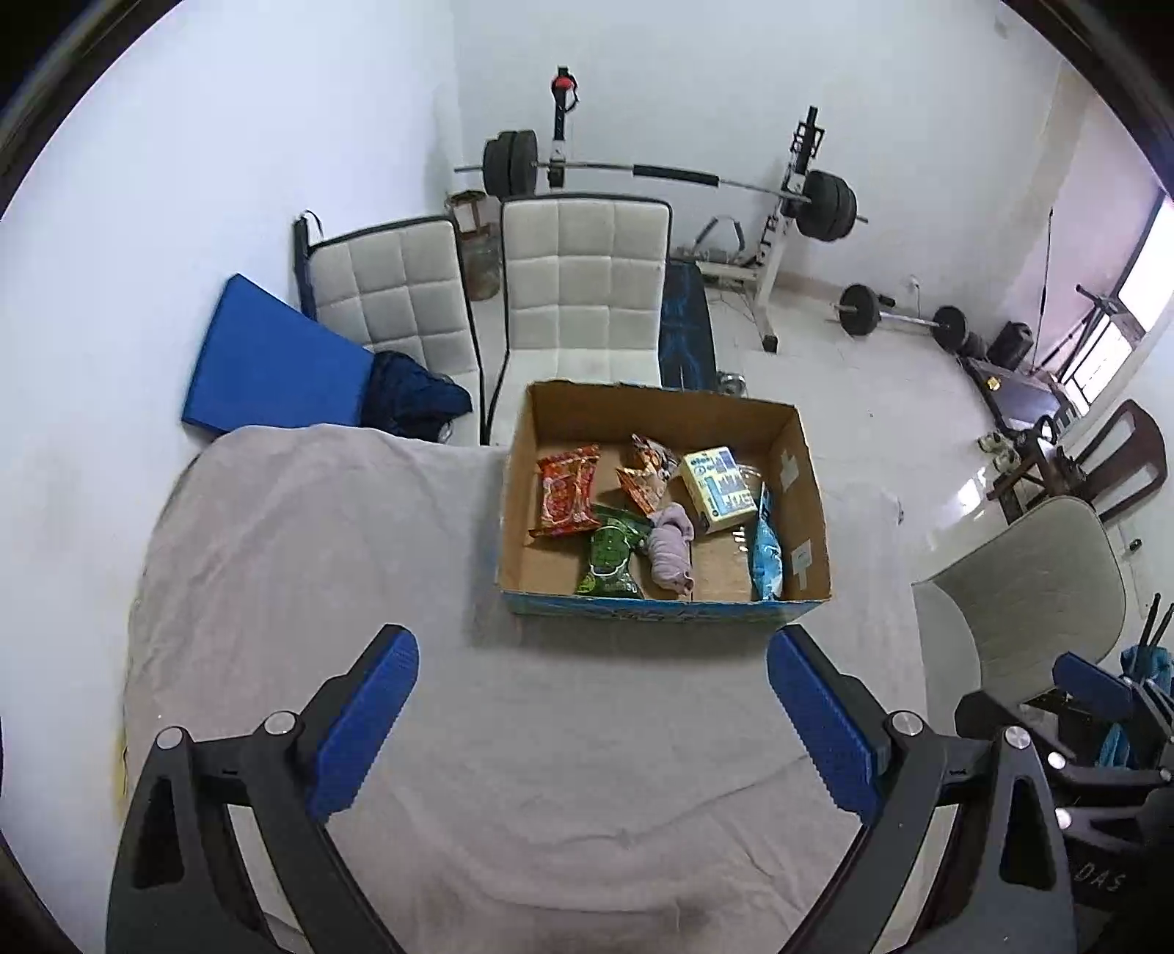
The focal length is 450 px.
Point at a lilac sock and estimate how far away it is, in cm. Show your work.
Location: (671, 550)
Opposite edges: (643, 548), (690, 548)
Size in the image = 690 - 643 = 47 px
True size ~ 5.5 cm
Depth = focal length * true size / size in the image = 450 * 5.5 / 47 = 52.7 cm
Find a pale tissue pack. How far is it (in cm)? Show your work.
Location: (718, 489)
Opposite edges: (704, 450), (731, 526)
Size in the image = sqrt((731 - 704)**2 + (526 - 450)**2) = 81 px
True size ~ 10.2 cm
Depth = focal length * true size / size in the image = 450 * 10.2 / 81 = 56.7 cm
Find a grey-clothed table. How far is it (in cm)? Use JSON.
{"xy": [308, 588], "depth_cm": 48.8}
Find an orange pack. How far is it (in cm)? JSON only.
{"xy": [645, 469], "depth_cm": 56.9}
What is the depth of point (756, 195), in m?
1.564
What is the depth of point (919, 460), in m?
1.512
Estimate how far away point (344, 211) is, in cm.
85.4
